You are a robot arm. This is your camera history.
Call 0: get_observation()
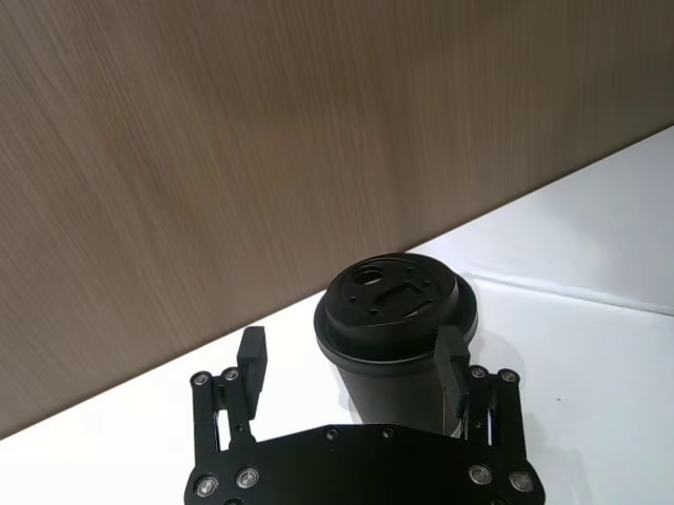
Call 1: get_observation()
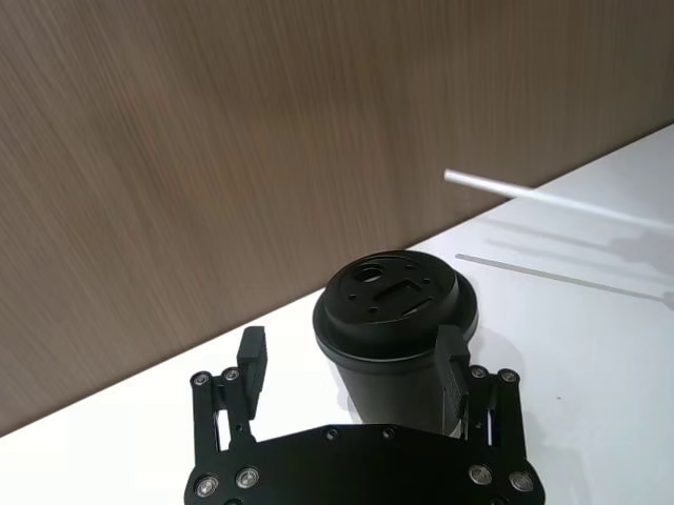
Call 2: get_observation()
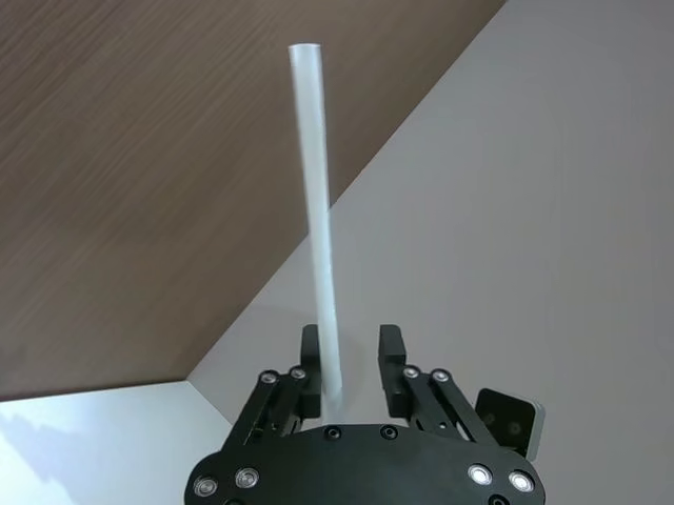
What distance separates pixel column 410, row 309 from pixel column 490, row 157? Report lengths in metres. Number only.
0.289
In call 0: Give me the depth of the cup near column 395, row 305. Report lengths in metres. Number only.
0.196
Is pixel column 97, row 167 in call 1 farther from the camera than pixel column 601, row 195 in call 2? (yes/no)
no
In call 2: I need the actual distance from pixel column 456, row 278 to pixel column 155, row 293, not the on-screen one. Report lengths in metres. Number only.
0.444
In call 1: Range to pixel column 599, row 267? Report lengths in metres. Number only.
0.350
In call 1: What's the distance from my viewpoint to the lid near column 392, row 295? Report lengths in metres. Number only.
0.196
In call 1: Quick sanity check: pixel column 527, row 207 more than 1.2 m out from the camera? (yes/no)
no
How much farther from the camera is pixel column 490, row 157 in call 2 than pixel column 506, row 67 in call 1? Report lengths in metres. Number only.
0.268
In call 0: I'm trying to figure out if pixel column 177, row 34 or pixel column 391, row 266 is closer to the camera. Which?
pixel column 391, row 266
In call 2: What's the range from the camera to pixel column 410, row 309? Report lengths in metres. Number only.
0.679
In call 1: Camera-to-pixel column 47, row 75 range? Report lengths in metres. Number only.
0.267
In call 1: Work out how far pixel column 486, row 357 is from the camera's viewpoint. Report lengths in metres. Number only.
0.279
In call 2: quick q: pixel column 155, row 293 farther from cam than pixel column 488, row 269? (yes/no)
no
